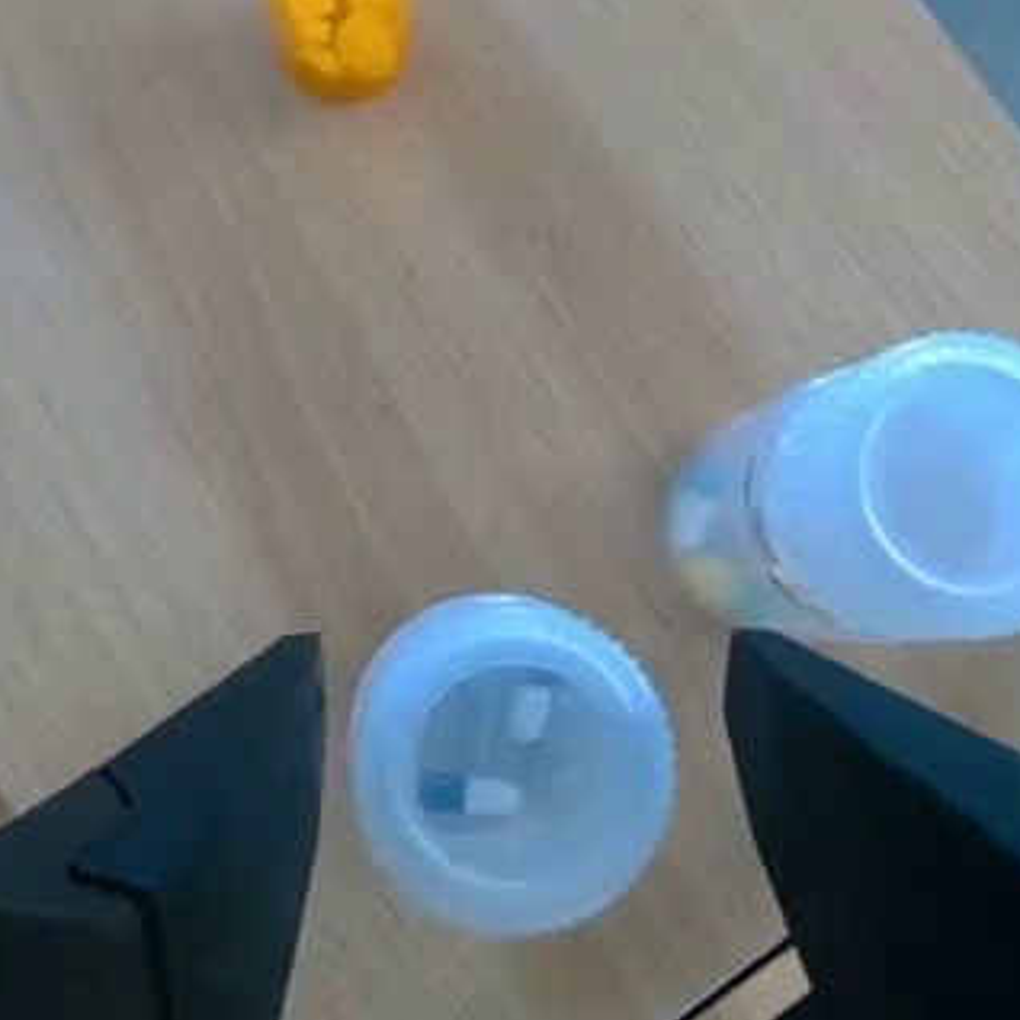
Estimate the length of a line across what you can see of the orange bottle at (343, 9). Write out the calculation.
Real size ≈ 2.2 cm
Opposite edges: (271, 9), (412, 9)
Size in the image = 412 − 271 = 141 px
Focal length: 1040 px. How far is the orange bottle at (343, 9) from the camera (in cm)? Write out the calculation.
Distance = focal length × real size / size in the image = 1040 × 2.2 / 141 = 16.2 cm
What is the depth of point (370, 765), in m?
0.102
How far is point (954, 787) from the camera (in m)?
0.070
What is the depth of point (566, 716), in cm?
10.2
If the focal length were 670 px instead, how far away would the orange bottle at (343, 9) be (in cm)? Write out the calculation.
Distance = focal length × real size / size in the image = 670 × 2.2 / 141 = 10.5 cm
